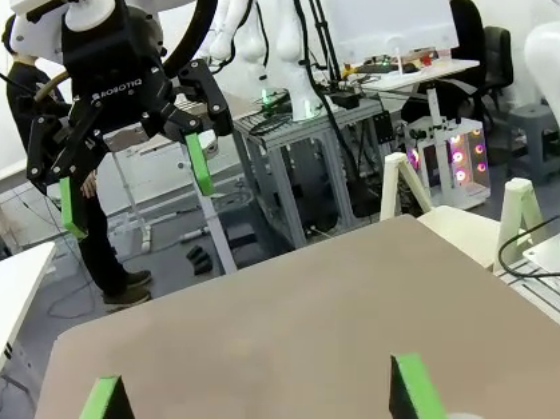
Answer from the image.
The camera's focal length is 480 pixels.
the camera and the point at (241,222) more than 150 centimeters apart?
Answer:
yes
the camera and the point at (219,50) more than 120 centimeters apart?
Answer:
yes
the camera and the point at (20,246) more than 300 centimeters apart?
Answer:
yes
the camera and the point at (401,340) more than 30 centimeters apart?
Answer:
yes
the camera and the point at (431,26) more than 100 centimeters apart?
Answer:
yes
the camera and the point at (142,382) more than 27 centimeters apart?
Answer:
yes
